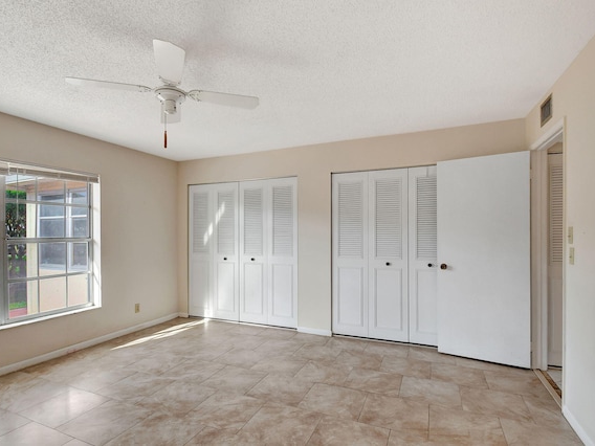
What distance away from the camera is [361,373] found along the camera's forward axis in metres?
3.10

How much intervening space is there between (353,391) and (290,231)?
217 cm

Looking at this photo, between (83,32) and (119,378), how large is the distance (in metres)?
2.74

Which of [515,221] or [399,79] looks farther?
[515,221]

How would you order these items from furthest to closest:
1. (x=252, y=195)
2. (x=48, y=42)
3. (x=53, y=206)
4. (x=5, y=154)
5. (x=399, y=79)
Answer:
(x=252, y=195) → (x=53, y=206) → (x=5, y=154) → (x=399, y=79) → (x=48, y=42)

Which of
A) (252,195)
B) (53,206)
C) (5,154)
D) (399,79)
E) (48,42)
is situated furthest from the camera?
(252,195)

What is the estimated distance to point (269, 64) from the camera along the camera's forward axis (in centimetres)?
221

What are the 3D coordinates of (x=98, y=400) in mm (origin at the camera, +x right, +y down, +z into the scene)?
(-1565, 1398, 2556)

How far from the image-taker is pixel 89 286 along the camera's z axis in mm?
3899

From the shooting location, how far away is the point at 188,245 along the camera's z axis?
16.7 feet

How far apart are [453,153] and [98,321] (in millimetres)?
4488

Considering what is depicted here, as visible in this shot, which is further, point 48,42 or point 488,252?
point 488,252

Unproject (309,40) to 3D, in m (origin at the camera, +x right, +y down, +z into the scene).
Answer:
(0.07, -1.07, 1.94)

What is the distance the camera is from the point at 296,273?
437 centimetres

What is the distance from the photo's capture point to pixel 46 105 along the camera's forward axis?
9.24 ft

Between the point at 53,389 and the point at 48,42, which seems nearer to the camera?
the point at 48,42

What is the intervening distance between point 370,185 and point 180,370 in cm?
286

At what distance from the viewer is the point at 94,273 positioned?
154 inches

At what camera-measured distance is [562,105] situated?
247 centimetres

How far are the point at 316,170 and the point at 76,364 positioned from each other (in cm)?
337

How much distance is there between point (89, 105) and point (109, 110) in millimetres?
164

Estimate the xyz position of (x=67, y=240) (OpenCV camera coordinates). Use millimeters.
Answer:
(-2600, 196, 3655)

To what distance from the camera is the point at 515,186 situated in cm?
321
